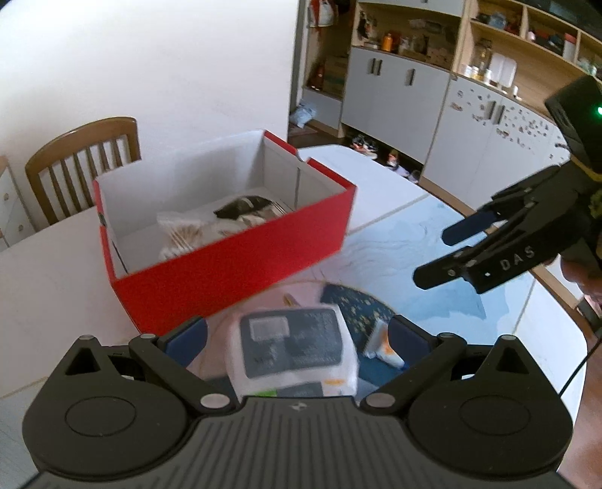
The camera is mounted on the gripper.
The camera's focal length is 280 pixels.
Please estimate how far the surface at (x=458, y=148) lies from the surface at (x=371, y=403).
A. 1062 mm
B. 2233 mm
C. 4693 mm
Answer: B
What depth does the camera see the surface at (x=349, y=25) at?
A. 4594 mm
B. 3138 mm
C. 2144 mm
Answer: C
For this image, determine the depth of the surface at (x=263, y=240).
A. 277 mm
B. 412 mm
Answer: A
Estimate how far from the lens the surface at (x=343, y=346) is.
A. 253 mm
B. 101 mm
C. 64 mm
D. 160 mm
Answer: A
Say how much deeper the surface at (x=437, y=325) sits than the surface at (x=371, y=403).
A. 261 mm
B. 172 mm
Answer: A
